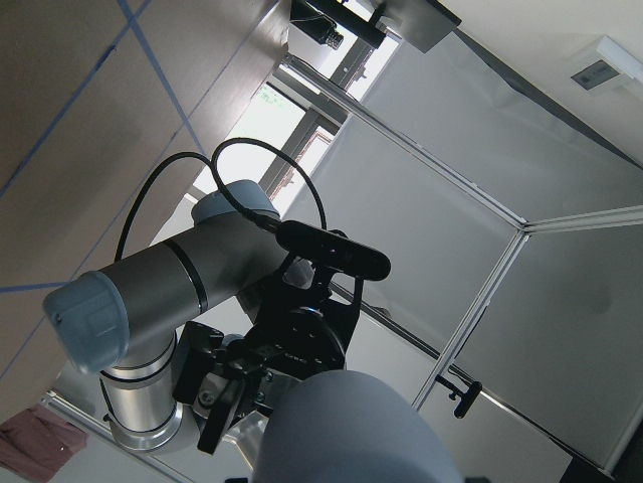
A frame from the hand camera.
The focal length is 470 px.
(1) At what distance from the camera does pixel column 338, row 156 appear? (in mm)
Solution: 2796 mm, roughly.
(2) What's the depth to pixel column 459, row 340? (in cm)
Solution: 139.0 cm.
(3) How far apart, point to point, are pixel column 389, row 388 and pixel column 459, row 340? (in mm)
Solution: Looks like 1268 mm.
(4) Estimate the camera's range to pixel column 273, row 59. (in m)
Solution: 1.284 m.
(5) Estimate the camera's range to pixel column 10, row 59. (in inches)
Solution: It's about 16.7 in away.
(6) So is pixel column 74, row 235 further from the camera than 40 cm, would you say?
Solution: Yes.
